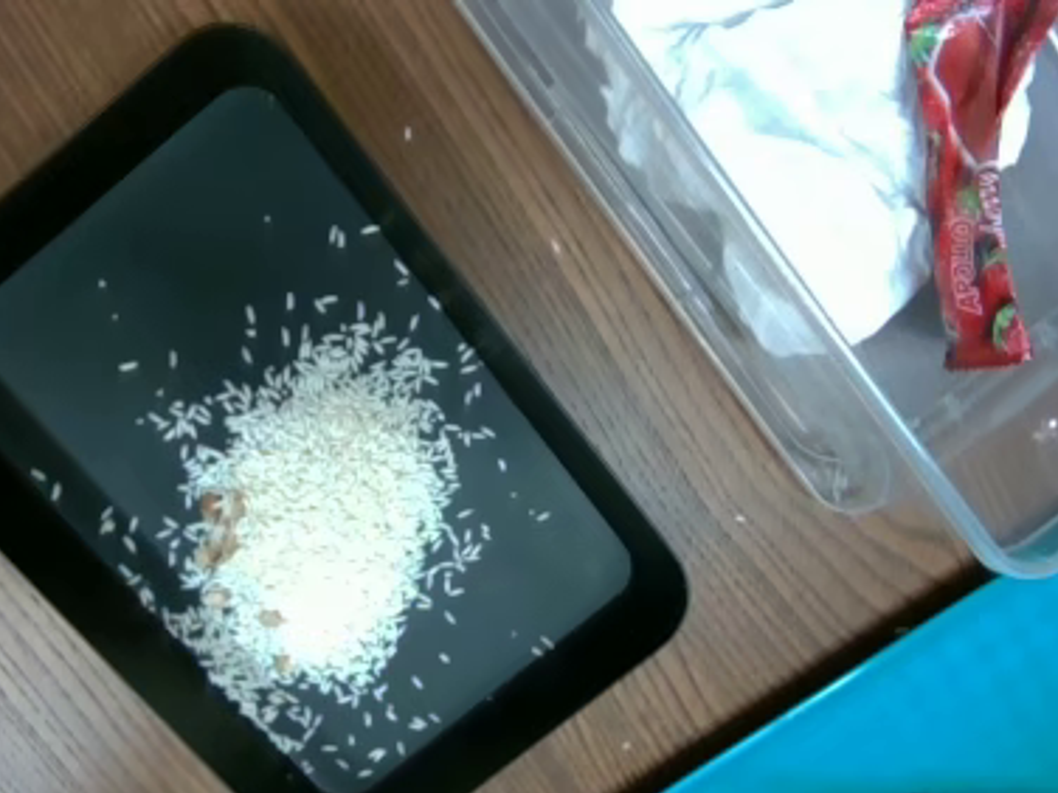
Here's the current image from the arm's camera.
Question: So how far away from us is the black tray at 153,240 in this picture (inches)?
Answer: 13.4

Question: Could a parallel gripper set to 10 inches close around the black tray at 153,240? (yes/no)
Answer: yes

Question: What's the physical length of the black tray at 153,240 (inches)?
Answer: 11.7

